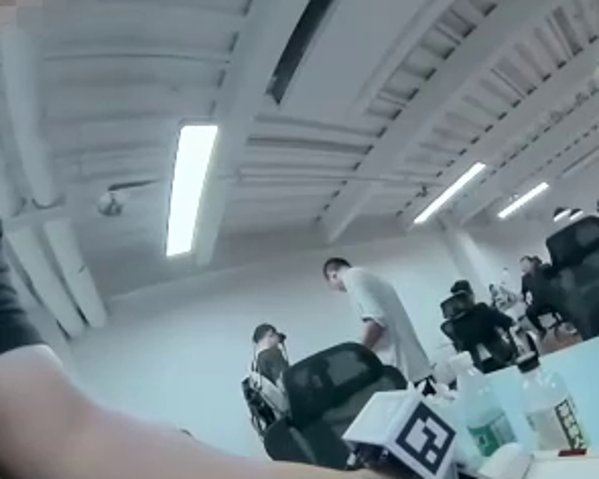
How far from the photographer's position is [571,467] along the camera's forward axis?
174mm

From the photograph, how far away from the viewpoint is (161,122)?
2.12m

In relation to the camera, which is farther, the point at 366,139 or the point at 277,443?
the point at 366,139

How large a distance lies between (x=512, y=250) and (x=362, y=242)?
8.164 feet

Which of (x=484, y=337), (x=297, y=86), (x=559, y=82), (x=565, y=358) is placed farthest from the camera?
(x=559, y=82)

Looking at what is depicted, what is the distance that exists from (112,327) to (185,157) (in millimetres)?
1870

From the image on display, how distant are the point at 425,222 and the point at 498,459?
4.71 metres

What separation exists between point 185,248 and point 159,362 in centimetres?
108.4

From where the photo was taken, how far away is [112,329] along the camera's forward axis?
2669 mm

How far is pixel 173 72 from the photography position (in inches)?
73.24

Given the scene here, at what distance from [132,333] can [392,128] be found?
9.974ft

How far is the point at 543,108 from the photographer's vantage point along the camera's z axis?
2.91 metres

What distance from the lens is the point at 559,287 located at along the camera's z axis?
1006 mm

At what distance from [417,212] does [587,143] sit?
3.03m

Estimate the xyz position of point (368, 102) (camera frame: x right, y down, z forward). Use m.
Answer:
(0.454, -1.011, 2.218)

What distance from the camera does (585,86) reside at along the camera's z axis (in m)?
2.97

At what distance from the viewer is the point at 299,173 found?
10.291 feet

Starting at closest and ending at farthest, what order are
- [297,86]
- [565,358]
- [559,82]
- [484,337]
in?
[565,358], [297,86], [484,337], [559,82]

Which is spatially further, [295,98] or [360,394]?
[295,98]

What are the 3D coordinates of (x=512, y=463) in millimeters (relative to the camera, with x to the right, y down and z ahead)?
(234, 249, 228)

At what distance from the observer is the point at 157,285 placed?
3011 millimetres

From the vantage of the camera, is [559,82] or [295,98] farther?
[559,82]

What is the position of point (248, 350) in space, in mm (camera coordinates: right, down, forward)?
(-515, 1020, 2849)
